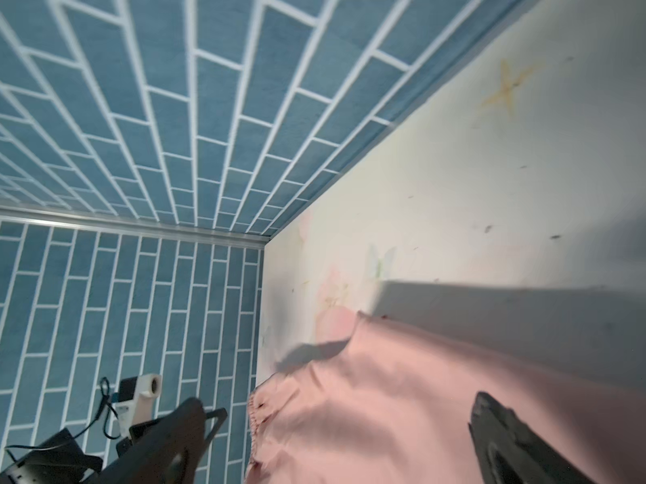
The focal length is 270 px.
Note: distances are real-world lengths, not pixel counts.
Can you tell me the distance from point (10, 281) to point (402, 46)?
0.81 meters

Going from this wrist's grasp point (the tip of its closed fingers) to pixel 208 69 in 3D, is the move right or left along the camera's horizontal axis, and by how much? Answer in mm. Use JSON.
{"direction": "left", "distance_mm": 97}

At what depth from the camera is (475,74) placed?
17.7 cm

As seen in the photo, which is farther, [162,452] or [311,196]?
[311,196]

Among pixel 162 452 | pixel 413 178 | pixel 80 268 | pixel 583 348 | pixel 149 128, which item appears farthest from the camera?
pixel 80 268

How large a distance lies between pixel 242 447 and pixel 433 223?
2.476 feet

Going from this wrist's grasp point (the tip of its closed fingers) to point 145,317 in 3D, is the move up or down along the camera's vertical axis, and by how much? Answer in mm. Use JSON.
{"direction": "down", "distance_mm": 114}

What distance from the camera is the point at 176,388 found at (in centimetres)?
65.1

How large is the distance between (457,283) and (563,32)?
13.0 cm

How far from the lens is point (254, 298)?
2.479ft

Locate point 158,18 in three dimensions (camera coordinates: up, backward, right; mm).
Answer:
(143, -196, -112)

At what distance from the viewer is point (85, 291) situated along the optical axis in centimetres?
61.7

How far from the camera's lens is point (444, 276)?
17.8 cm

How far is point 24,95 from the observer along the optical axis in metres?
0.27

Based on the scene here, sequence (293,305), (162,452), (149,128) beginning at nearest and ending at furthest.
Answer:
(162,452), (149,128), (293,305)

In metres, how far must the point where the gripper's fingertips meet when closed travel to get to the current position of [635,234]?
0.13

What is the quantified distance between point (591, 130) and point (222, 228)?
2.277ft

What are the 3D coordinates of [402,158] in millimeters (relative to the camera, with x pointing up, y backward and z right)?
(68, -239, 70)

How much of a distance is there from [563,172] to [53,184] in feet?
2.15

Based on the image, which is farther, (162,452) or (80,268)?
(80,268)

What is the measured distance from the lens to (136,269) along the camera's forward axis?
661mm

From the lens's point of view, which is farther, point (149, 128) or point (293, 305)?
point (293, 305)

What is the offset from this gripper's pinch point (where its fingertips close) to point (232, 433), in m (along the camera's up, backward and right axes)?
(-0.398, -0.587, -0.228)

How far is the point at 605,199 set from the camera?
108 millimetres

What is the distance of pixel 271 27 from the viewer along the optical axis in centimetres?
19.7

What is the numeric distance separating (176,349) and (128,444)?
371mm

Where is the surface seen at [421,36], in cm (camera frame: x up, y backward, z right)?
(13.8, -19.7, 7.1)
